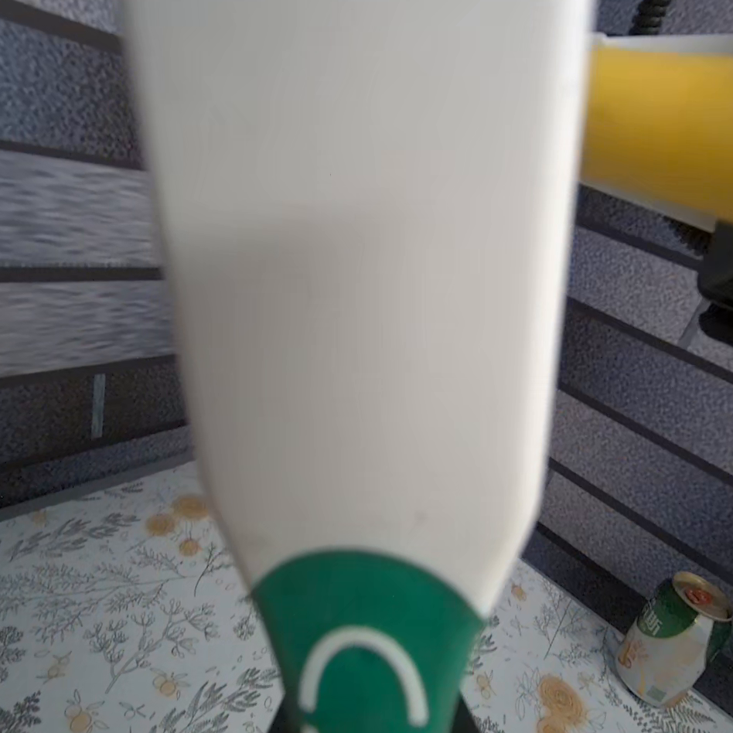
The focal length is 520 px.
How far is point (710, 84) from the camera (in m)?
0.078
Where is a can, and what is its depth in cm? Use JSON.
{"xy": [683, 625], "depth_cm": 47.2}
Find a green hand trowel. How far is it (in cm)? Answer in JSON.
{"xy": [359, 70], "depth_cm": 4.2}
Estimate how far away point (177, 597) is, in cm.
45.3
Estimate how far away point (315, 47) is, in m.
0.042
